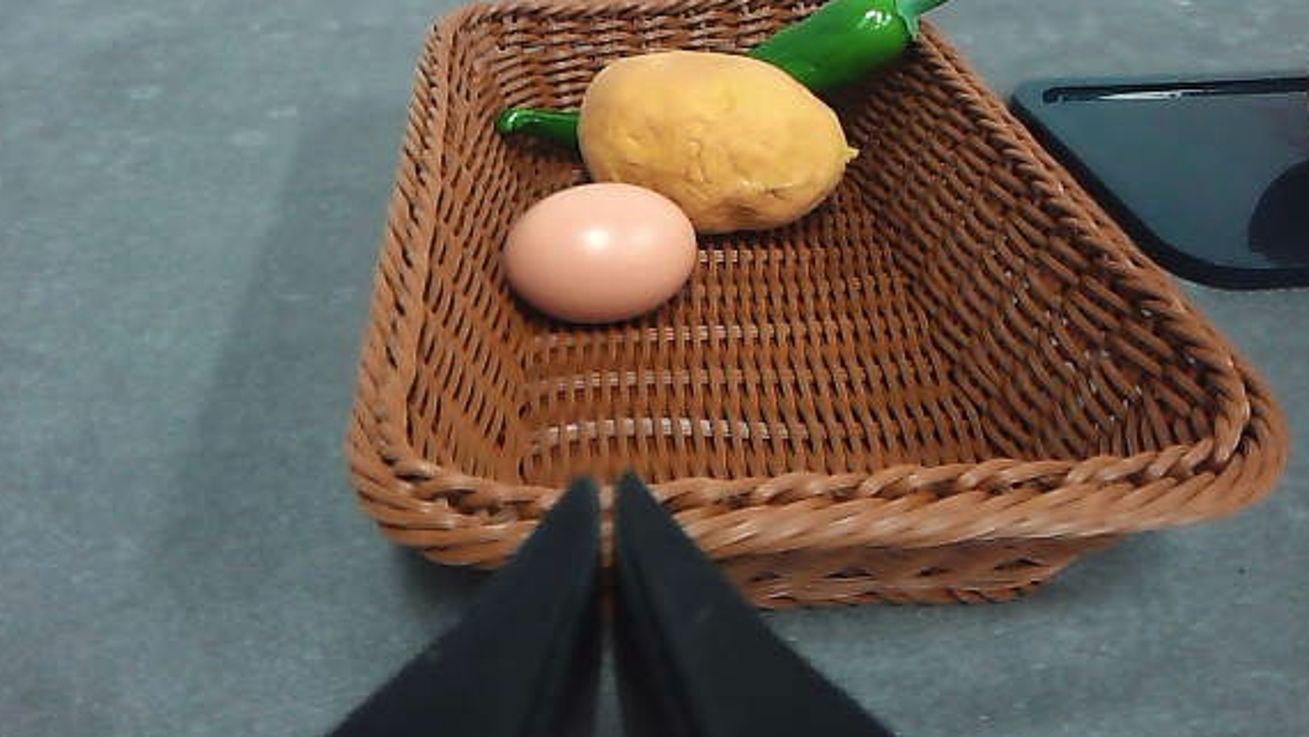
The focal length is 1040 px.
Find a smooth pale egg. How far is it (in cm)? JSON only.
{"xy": [598, 253], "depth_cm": 31.1}
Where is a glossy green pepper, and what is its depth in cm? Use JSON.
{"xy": [862, 26], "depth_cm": 38.9}
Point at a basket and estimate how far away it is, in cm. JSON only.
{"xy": [919, 393], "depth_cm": 30.4}
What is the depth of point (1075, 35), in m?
0.573
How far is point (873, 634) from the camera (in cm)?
24.8
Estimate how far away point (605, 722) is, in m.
0.229
